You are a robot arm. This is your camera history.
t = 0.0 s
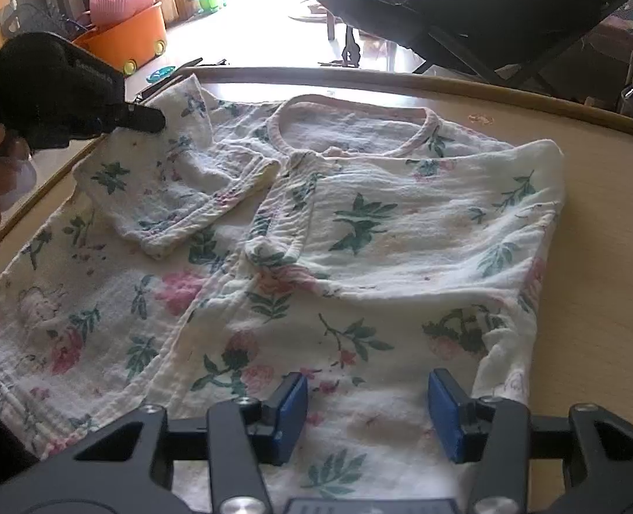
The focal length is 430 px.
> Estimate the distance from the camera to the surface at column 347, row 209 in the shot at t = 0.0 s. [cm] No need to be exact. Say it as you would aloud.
Twenty-three centimetres
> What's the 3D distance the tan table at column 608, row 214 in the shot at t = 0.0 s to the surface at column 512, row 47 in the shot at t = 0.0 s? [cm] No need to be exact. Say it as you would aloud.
Sixty-one centimetres
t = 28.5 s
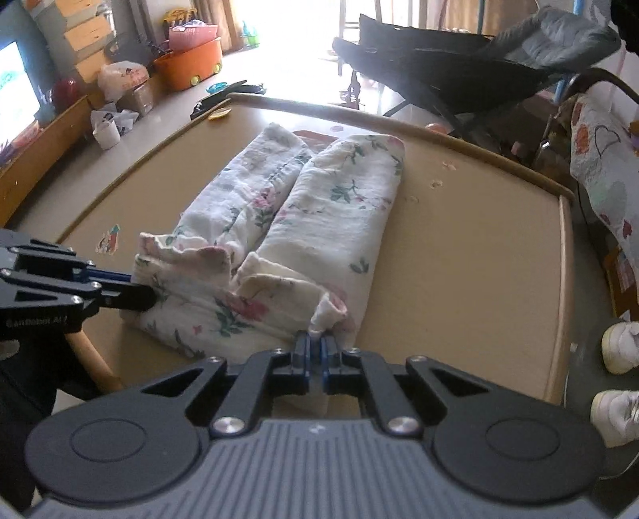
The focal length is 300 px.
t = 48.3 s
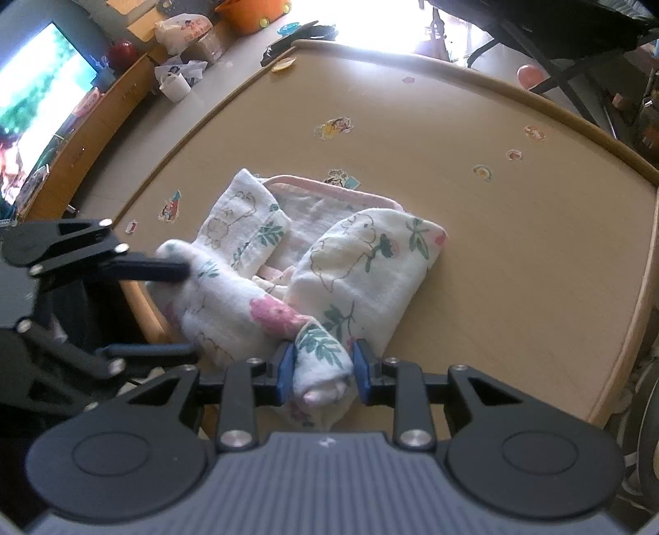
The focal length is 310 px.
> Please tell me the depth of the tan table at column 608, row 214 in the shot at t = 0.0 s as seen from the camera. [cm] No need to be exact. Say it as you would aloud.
Twenty-one centimetres
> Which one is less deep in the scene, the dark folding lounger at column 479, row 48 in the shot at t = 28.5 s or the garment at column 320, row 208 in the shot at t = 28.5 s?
The garment
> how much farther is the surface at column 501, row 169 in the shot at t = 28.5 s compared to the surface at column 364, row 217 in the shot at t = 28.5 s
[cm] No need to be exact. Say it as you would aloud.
Seven centimetres
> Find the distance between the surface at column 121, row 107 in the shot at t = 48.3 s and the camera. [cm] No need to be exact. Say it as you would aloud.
One hundred thirty-eight centimetres
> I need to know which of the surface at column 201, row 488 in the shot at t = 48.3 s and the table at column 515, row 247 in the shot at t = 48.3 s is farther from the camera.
The table at column 515, row 247 in the shot at t = 48.3 s
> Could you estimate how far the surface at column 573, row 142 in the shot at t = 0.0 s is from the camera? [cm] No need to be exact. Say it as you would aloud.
Twenty-six centimetres
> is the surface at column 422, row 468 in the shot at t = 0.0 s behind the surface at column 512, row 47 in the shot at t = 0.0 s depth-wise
No
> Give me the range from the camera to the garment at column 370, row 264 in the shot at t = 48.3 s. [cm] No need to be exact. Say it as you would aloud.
Seventeen centimetres
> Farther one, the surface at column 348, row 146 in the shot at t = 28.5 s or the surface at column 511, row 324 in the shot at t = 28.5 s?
The surface at column 348, row 146 in the shot at t = 28.5 s
